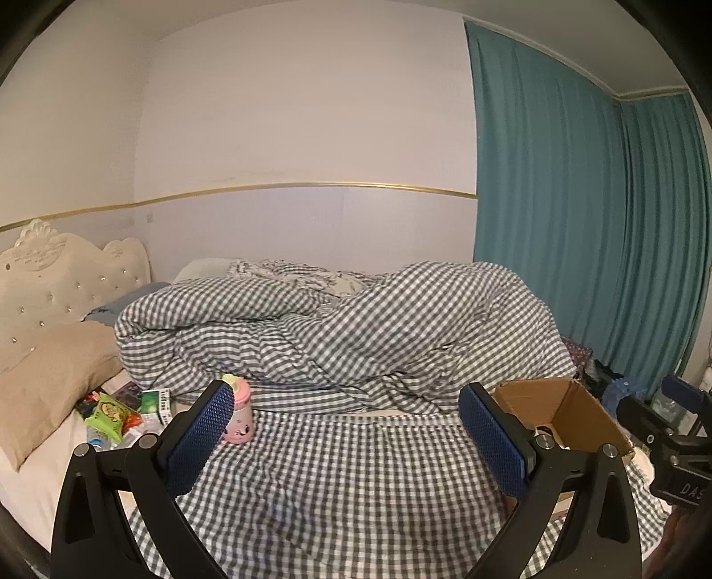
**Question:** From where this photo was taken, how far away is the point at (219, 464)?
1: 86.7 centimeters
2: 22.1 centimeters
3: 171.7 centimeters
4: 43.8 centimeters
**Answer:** 4: 43.8 centimeters

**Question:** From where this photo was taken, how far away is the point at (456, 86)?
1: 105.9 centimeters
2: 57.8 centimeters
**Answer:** 1: 105.9 centimeters

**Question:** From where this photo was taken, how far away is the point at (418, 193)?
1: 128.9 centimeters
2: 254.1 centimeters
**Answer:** 1: 128.9 centimeters

